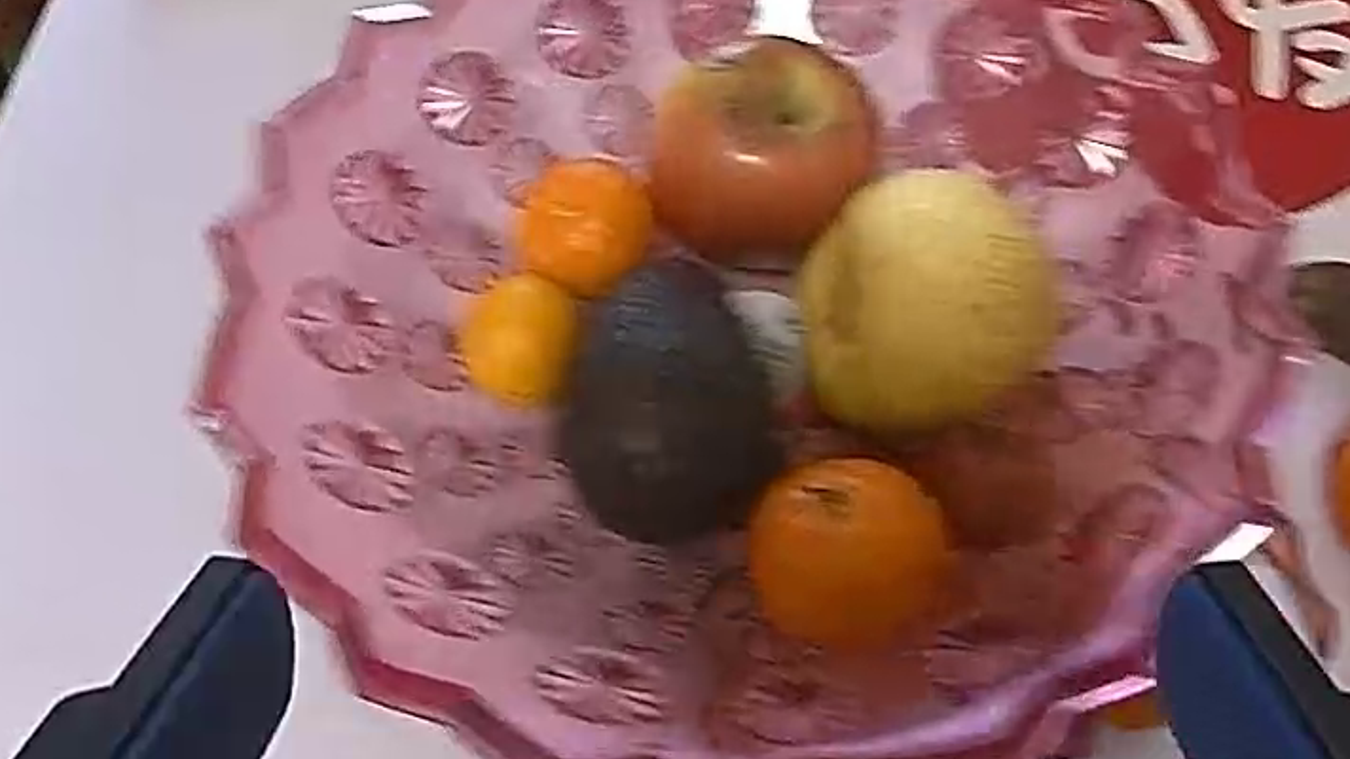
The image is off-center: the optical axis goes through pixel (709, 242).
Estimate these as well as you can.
Q1. Assuming the axes x forward, y left, z up, what is the location of the red apple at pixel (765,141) in centimeters relative to the camera?
A1. (30.9, -1.5, 3.1)

Q2. Provide the 3D position vector of the tangerine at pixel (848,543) in the camera's frame, axes x forward, y left, z up, in centimeters.
A2. (24.5, -3.0, -6.1)

Q3. From the gripper camera's point of view, where exactly is the avocado? Please answer with x, y, z in centimeters using the axes x forward, y left, z up.
A3. (26.8, 0.9, -4.2)

